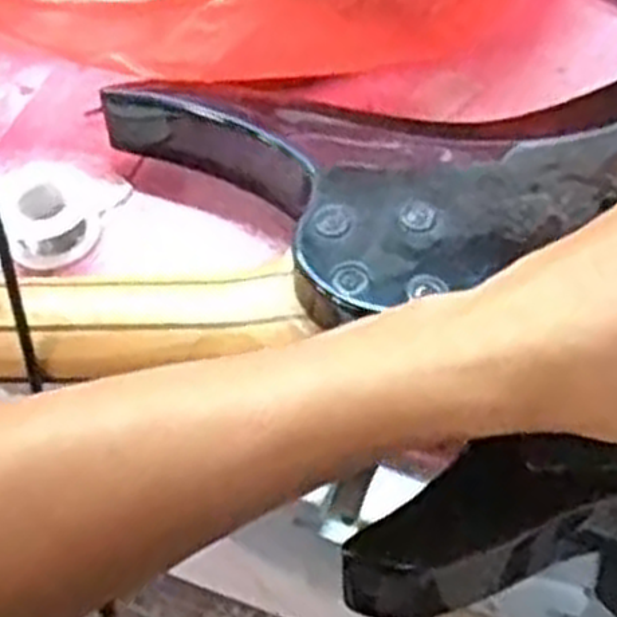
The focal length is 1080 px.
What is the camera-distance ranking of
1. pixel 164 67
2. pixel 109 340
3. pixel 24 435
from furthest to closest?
pixel 164 67, pixel 109 340, pixel 24 435

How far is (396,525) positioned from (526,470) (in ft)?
0.15

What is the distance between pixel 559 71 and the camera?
0.56m

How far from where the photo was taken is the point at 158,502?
0.34 meters

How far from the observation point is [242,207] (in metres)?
0.52

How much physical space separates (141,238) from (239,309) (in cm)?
8.2

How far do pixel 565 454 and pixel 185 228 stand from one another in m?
0.22

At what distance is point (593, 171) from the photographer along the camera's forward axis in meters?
0.45

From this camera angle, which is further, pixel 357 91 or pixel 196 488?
pixel 357 91

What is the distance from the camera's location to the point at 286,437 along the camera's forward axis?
32.9 cm

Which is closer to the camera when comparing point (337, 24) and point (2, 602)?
point (2, 602)

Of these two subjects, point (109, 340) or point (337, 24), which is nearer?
point (109, 340)

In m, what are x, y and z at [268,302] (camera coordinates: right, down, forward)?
(-0.017, -0.003, 0.452)

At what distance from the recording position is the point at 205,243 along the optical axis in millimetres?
506

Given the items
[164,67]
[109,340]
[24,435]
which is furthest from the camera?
[164,67]

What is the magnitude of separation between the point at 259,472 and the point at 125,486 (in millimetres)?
41

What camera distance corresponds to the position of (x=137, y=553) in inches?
13.62

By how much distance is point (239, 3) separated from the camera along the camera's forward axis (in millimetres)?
480

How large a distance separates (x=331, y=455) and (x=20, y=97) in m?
0.33

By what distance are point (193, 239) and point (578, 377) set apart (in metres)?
0.23

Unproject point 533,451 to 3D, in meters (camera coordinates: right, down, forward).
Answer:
(0.074, 0.046, 0.366)

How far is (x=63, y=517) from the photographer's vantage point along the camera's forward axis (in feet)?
1.08

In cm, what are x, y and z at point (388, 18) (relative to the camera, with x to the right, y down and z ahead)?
(3.9, -14.2, 51.5)
